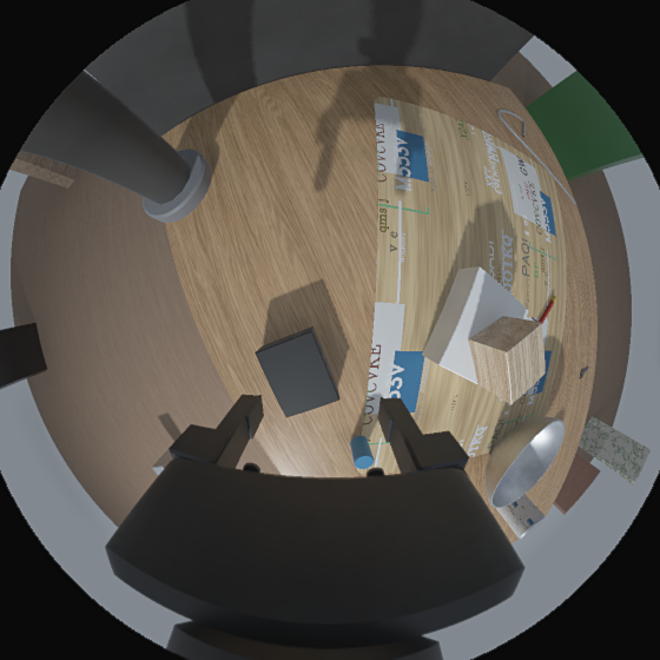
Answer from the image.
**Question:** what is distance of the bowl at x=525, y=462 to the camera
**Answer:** Close to 238 millimetres.

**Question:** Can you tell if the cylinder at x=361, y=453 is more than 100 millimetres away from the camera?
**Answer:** yep

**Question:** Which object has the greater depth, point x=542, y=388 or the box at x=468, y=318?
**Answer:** Point x=542, y=388 is the more distant one.

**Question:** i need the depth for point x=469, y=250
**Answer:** That's 206 millimetres.

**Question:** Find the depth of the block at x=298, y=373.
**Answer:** The depth is 189 millimetres.

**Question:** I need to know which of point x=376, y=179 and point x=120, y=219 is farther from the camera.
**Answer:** Point x=120, y=219.

